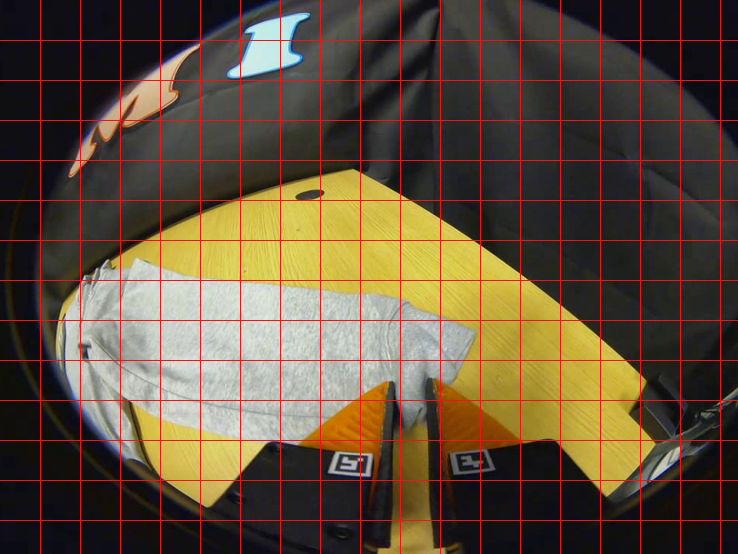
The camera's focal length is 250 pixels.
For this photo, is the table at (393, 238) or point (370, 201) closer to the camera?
The table at (393, 238)
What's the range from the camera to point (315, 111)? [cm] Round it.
41 centimeters
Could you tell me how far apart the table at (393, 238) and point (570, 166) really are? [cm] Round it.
42 centimeters
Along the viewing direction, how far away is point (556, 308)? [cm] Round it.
17 centimeters
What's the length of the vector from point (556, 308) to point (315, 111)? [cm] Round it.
58 centimeters
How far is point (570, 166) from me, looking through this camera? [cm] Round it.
32 centimeters
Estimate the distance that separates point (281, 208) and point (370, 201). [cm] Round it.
15 centimeters
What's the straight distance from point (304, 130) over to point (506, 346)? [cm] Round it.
56 centimeters
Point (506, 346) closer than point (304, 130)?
Yes
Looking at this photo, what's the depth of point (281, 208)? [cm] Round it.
38 centimeters
